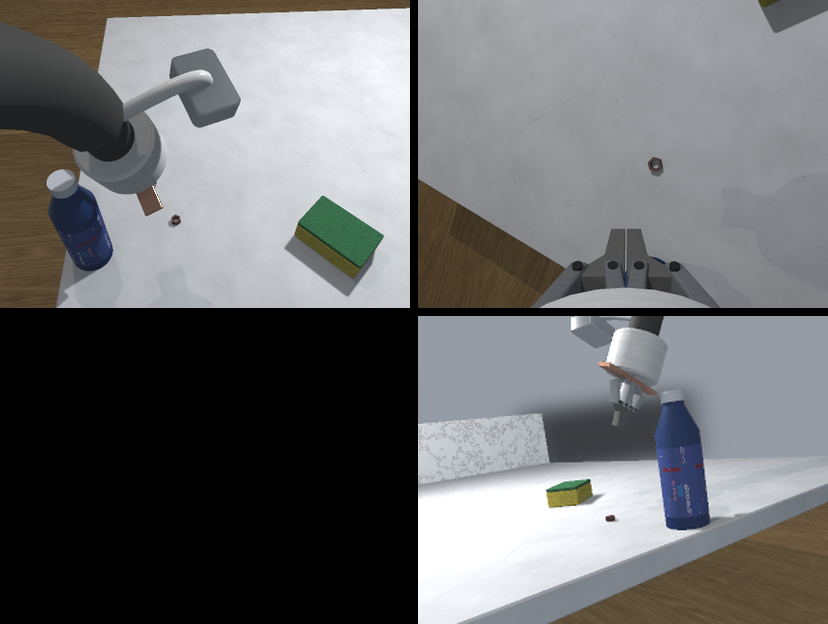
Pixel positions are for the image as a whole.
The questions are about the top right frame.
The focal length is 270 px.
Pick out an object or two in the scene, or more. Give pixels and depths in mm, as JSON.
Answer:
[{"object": "nut", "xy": [652, 167], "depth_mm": 270}]

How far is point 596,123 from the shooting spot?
29.2cm

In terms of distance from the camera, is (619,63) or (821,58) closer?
(821,58)

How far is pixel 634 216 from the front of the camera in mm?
283

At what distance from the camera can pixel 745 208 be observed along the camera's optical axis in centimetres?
25.1

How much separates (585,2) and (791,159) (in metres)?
0.259

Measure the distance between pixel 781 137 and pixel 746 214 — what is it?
0.251ft

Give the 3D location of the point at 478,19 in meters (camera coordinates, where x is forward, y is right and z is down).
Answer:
(0.333, -0.178, -0.165)

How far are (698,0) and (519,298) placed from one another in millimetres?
1192

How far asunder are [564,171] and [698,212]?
0.151 m

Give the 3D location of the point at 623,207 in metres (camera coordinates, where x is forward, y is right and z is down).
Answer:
(0.286, 0.000, 0.057)

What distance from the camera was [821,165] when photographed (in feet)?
0.762

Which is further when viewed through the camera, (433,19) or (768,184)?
(433,19)

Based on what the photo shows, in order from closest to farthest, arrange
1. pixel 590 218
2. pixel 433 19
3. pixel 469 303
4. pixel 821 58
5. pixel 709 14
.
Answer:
pixel 821 58
pixel 709 14
pixel 590 218
pixel 433 19
pixel 469 303

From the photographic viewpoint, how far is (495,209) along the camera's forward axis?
1.101 ft

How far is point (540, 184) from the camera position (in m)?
0.315

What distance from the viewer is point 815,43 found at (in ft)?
0.756

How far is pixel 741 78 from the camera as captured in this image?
0.248 meters
